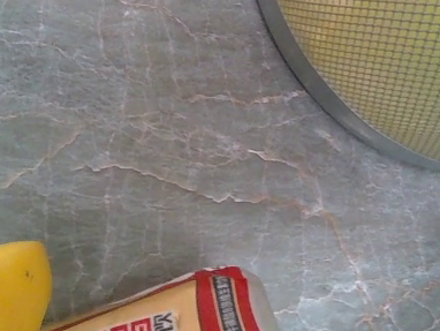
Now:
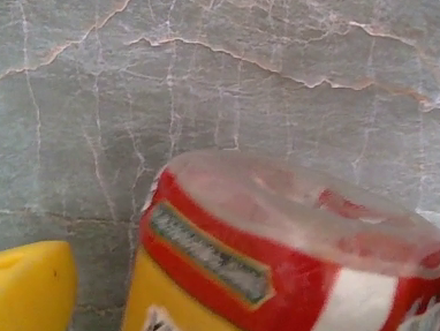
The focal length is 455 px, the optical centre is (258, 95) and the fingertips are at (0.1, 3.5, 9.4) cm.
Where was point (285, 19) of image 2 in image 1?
[199, 148]
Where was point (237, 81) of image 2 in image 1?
[161, 198]
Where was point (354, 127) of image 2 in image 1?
[252, 233]
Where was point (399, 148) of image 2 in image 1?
[286, 248]
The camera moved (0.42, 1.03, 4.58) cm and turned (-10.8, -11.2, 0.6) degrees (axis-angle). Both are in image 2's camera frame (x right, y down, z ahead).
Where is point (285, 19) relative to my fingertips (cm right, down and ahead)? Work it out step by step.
Match in image 1: (199, 148)
Lens distortion: small
Without the rotation = (199, 148) rotated by (10.8, 11.2, -0.6) degrees = (289, 62)
Disparity in y = 62 - 19 = 43 px
Pixels from centre = 62 - 95 = -33 px
Depth = (focal length · move down - pixels from centre · move ahead) / disparity = (455 · 1.03 - (-33) · 4.58) / 43 = (468.65 - (-151.14)) / 43 = 619.79 / 43 = 14.4 cm
Right of the camera = (x - centre x) · depth / focal length = (285 - 258) · 14.4 / 455 = 0.9 cm
Down from the camera = (y - centre y) · depth / focal length = (19 - 95) · 14.4 / 455 = -2.4 cm
Offset = (right, down, depth) - fingertips = (0.9, -2.4, 14.4) - (0.1, 3.5, 9.4) = (0.8, -5.9, 5.0) cm
Between the fingers? no
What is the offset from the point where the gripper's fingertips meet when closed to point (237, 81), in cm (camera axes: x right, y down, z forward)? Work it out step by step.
Match in image 1: (161, 198)
Lens distortion: small
Without the rotation = (161, 198) rotated by (10.8, 11.2, -0.6) degrees = (253, 110)
Disparity in y = 110 - 81 = 29 px
Pixels from centre = 110 - 95 = 15 px
Depth = (focal length · move down - pixels from centre · move ahead) / disparity = (455 · 1.03 - 15 · 4.58) / 29 = (468.65 - 68.7) / 29 = 399.95 / 29 = 13.8 cm
Right of the camera = (x - centre x) · depth / focal length = (237 - 258) · 13.8 / 455 = -0.6 cm
Down from the camera = (y - centre y) · depth / focal length = (81 - 95) · 13.8 / 455 = -0.4 cm
Offset = (right, down, depth) - fingertips = (-0.6, -0.4, 13.8) - (0.1, 3.5, 9.4) = (-0.7, -3.9, 4.4) cm
Between the fingers? no
